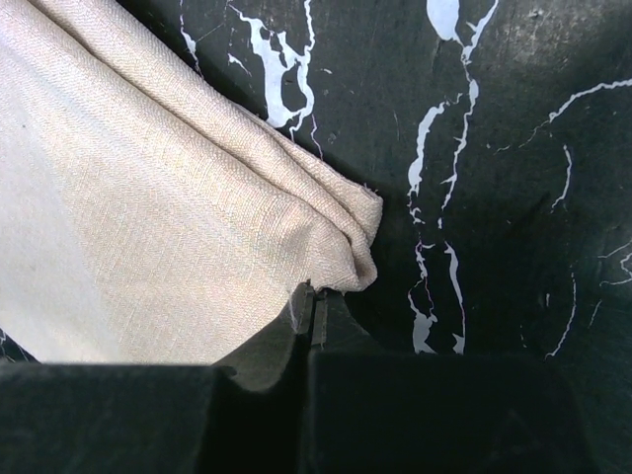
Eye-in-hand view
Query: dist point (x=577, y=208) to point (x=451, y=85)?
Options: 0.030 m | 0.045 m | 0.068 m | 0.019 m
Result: 0.045 m
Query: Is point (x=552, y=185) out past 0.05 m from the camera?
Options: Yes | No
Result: Yes
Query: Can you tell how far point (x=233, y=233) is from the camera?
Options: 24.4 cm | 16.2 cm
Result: 16.2 cm
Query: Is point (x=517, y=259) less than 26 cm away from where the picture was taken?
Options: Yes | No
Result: Yes
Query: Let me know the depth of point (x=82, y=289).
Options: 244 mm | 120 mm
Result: 244 mm
